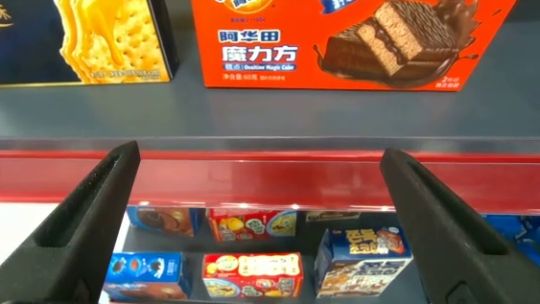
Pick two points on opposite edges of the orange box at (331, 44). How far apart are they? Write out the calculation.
Real size ≈ 18.3 cm
Edge pixels: (199, 44), (488, 44)
Size in the image = 488 - 199 = 289 px
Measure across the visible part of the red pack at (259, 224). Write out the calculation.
Real size ≈ 14.7 cm
Edge pixels: (211, 224), (295, 224)
Size in the image = 295 - 211 = 84 px
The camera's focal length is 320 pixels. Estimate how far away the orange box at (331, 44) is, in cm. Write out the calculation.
Depth = focal length × real size / size in the image = 320 × 18.3 / 289 = 20.3 cm
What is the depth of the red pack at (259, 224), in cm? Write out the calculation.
Depth = focal length × real size / size in the image = 320 × 14.7 / 84 = 56.0 cm
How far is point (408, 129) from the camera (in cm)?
20.3
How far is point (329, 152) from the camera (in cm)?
20.0
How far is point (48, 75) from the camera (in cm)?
23.3
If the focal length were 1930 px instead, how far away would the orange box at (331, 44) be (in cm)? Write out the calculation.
Depth = focal length × real size / size in the image = 1930 × 18.3 / 289 = 122.2 cm
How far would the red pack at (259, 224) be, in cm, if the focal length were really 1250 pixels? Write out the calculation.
Depth = focal length × real size / size in the image = 1250 × 14.7 / 84 = 218.8 cm
